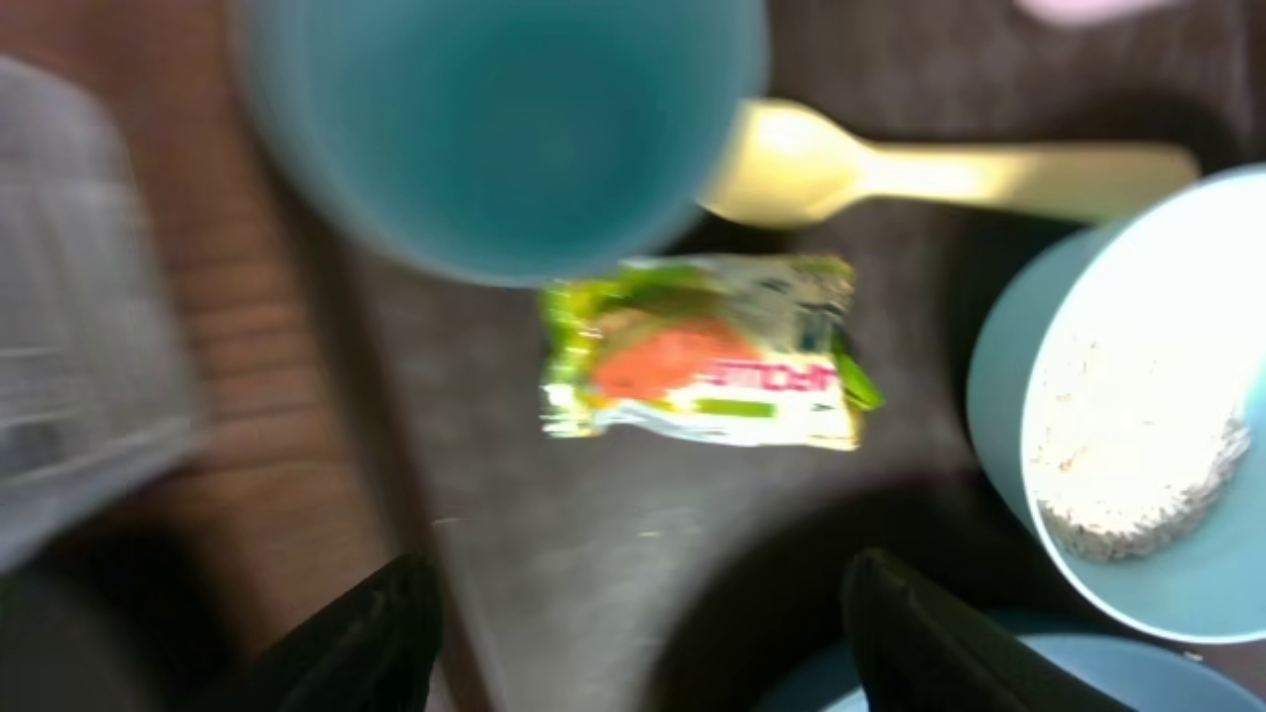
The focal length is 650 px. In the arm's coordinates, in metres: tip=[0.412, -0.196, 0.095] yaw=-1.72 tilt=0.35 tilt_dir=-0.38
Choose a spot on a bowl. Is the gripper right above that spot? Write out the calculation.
Bowl: at (1154, 277)
Where the gripper would land: (606, 431)
Offset right in the image: about 0.156 m
Offset up in the image: about 0.048 m
Image right, in the arm's axes = (cos(yaw), sin(yaw)) = (cos(-1.72), sin(-1.72)) = (-0.149, -0.989)
Image up, in the arm's axes = (-sin(yaw), cos(yaw)) = (0.989, -0.149)
Move = offset right * image right + offset up * image up = 0.156 * (-0.149, -0.989) + 0.048 * (0.989, -0.149) = (0.024, -0.161) m
Target = tip + move = (0.412, -0.196) + (0.024, -0.161) = (0.436, -0.357) m
Length of the move = sqrt(0.024^2 + (-0.161)^2) = 0.163 m
Lined up (within 0.02 m)? 0.163 >= 0.02, so no
